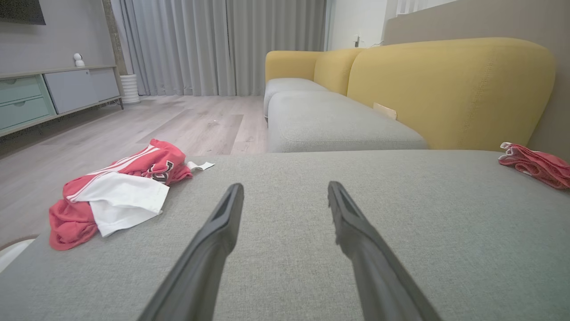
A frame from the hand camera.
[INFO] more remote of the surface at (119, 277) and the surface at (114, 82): surface at (114, 82)
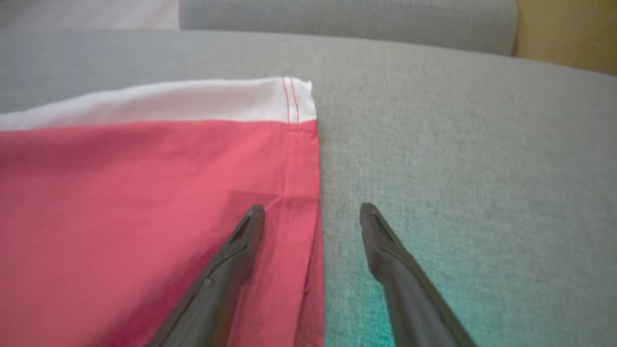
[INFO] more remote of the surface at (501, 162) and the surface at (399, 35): surface at (399, 35)
